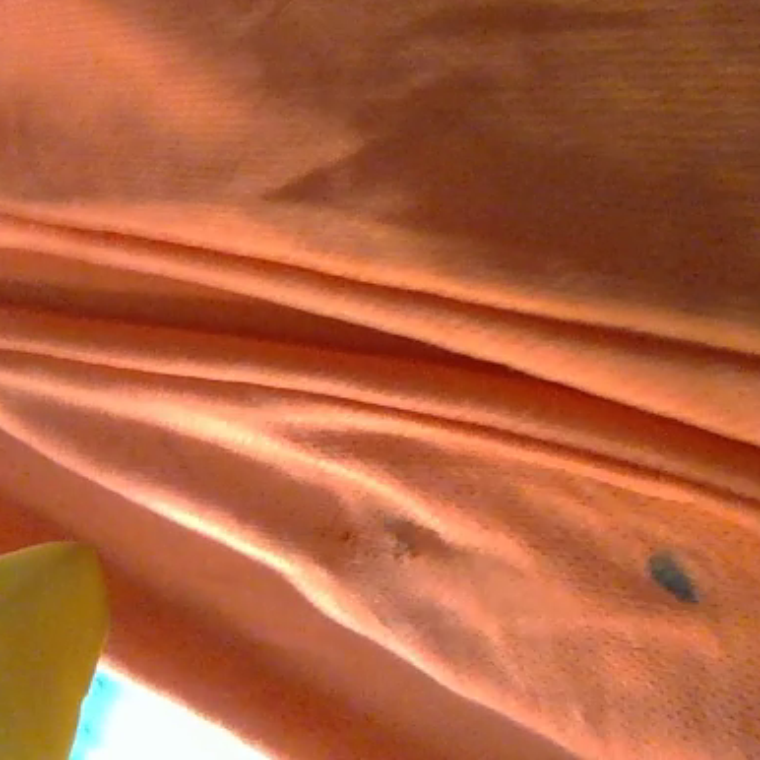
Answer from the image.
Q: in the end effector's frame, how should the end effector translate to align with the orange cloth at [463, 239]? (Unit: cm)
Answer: 0.1 to the right, then 3.6 up
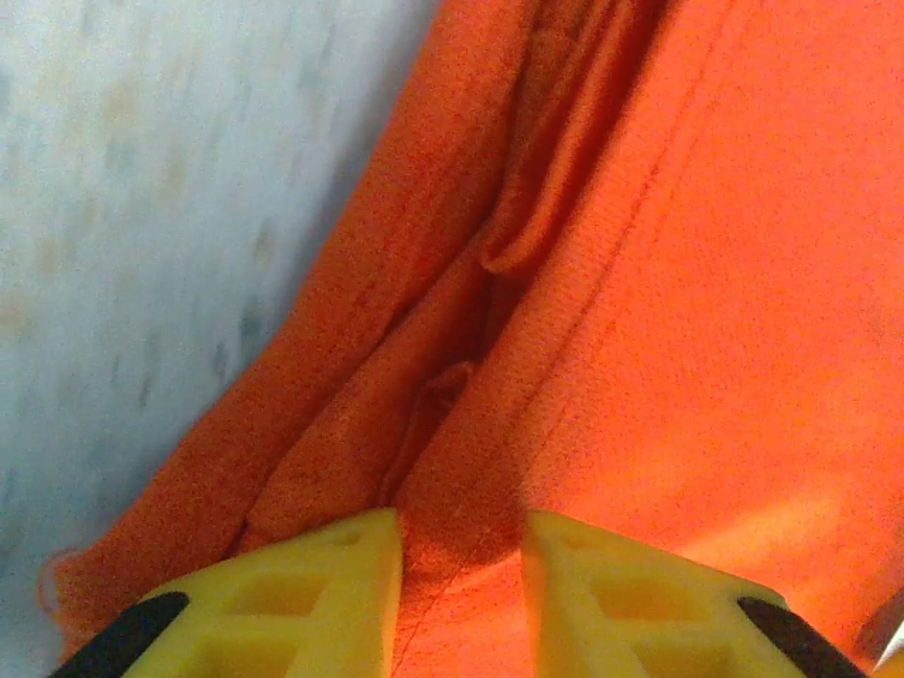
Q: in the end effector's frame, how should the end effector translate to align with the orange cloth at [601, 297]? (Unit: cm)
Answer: 2.3 to the right, then 3.7 up
